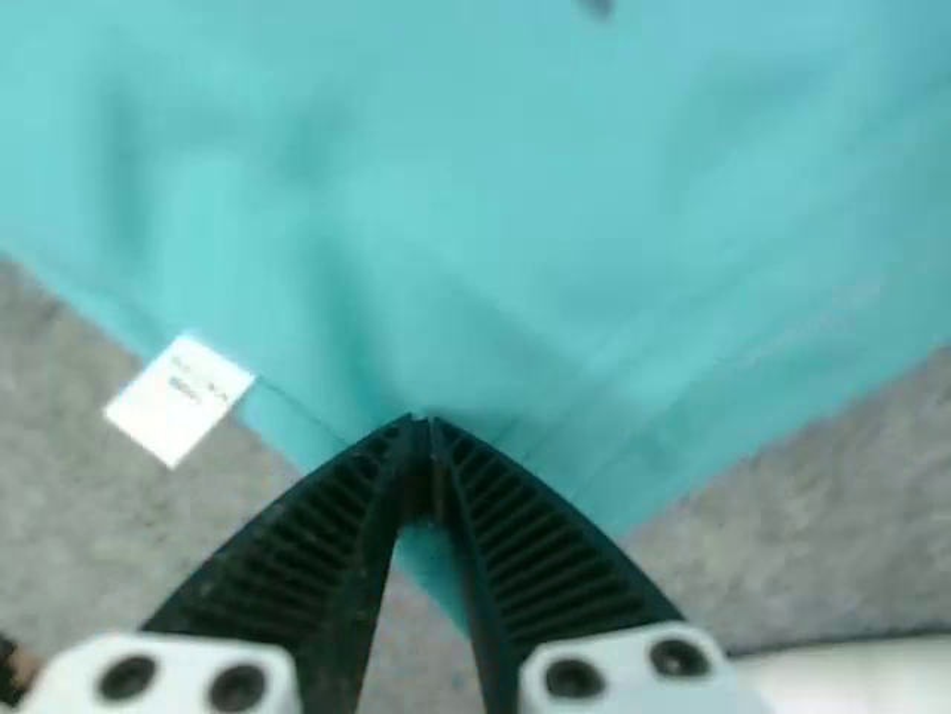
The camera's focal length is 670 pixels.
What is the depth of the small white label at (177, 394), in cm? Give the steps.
Actual size ~ 2.1 cm
Opposite edges: (147, 365), (212, 428)
Size in the image = sqrt((212 - 147)**2 + (428 - 365)**2) = 91 px
Depth = focal length * actual size / size in the image = 670 * 2.1 / 91 = 15.5 cm
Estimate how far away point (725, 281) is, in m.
0.14
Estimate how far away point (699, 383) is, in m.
0.14
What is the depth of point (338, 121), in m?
0.13
